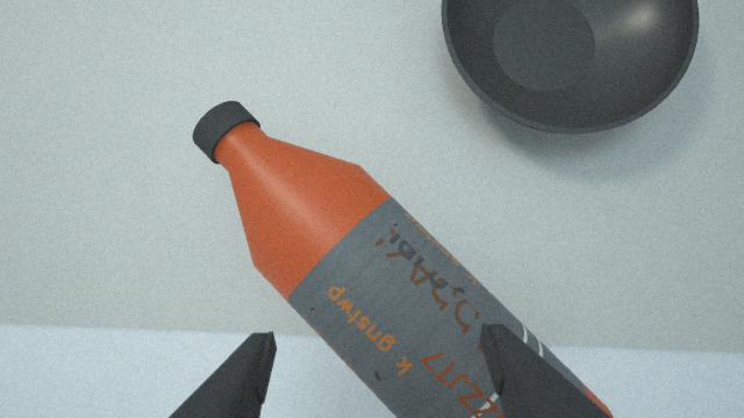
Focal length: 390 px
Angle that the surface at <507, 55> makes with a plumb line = 90 deg
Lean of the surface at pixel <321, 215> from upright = 81 deg
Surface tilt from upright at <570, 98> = 58 deg
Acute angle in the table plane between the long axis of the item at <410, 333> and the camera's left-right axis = 45 deg
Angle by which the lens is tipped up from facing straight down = 7 deg
